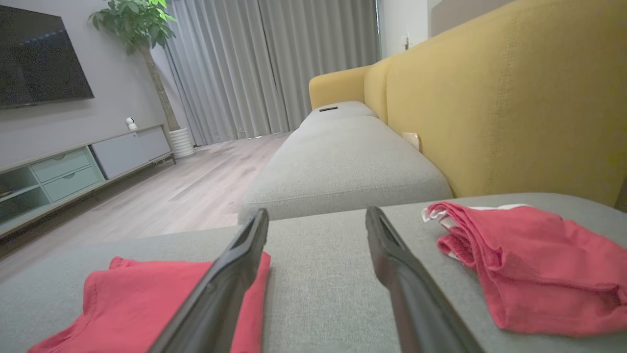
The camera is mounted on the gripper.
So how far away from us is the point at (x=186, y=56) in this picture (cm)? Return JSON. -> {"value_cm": 346.9}
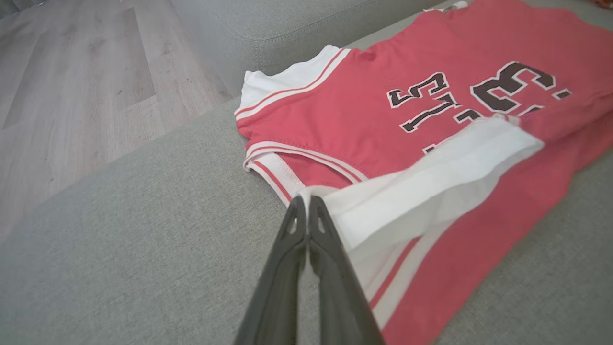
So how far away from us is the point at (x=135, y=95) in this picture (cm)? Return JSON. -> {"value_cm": 96.2}
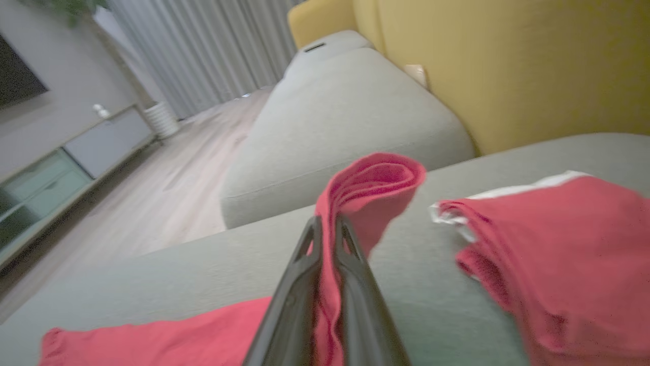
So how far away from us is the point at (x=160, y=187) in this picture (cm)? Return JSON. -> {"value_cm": 175.1}
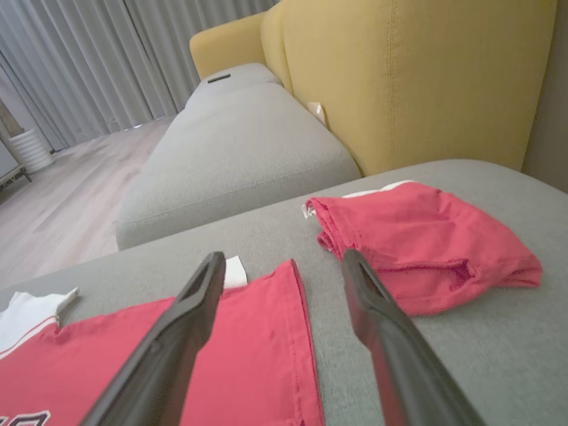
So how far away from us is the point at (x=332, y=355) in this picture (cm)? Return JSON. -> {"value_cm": 21.2}
